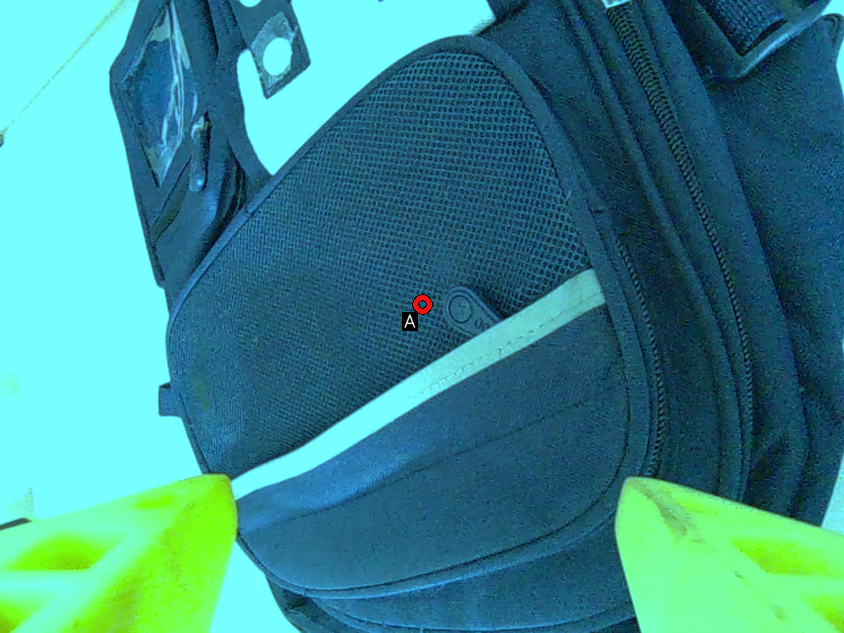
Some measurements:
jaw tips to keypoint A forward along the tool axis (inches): 3.1
